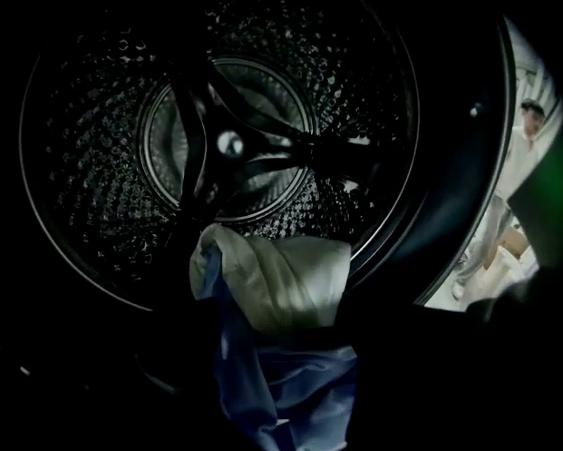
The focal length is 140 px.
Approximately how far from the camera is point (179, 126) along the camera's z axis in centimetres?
24.9

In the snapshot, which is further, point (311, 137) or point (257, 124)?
point (311, 137)

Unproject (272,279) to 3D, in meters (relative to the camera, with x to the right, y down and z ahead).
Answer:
(-0.008, 0.047, 0.115)

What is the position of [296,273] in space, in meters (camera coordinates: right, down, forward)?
(0.014, 0.043, 0.118)

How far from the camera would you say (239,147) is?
13.43 inches

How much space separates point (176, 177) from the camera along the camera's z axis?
30.9 centimetres

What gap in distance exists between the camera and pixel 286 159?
39.2cm

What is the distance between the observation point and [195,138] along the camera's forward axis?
10.98 inches

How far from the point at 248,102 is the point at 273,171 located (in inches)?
7.90

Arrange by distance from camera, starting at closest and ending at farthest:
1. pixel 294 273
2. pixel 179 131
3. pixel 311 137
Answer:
pixel 294 273, pixel 179 131, pixel 311 137

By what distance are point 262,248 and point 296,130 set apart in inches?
14.42

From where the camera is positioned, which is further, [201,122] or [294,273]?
[201,122]

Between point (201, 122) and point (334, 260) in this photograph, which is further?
point (201, 122)

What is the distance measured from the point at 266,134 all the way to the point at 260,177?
4.91 inches

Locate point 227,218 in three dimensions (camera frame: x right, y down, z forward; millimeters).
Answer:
(-181, -24, 437)

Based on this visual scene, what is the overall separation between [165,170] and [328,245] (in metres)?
0.42

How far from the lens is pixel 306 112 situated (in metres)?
0.31

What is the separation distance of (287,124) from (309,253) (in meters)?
0.36

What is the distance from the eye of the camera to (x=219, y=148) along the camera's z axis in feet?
1.05

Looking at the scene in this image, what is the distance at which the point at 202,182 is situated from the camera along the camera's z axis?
0.34 meters

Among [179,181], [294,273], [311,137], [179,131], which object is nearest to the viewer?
[294,273]

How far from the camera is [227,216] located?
1.426ft

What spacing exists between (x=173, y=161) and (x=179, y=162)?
1.8 cm
